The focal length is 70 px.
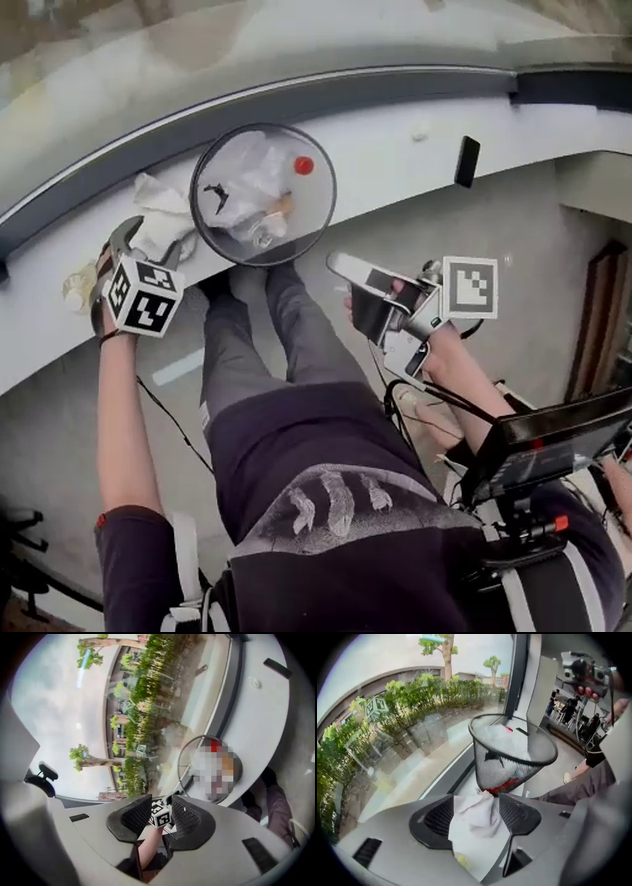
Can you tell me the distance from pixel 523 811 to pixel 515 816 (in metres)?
0.015

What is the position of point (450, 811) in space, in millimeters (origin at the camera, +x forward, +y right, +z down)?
(76, -30, 63)

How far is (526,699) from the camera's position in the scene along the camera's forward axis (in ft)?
3.596

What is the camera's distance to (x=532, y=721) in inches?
51.67

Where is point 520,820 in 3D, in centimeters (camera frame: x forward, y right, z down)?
(4.9, 3.9, 5.4)

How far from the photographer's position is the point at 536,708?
109.5 centimetres

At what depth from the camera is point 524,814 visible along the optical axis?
0.045 m

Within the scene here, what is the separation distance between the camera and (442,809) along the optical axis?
6.1cm

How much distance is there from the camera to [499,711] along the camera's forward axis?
0.820 metres

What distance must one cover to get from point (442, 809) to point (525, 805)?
0.073 metres

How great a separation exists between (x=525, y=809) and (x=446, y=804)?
0.073 metres

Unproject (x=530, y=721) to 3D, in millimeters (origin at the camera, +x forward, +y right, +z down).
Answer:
(1336, 1229, -854)

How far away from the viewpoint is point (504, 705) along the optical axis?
803 millimetres

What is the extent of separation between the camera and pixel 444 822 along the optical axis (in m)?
0.064

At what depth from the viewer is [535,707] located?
1101 mm

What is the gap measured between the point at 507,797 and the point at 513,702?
42.73 inches
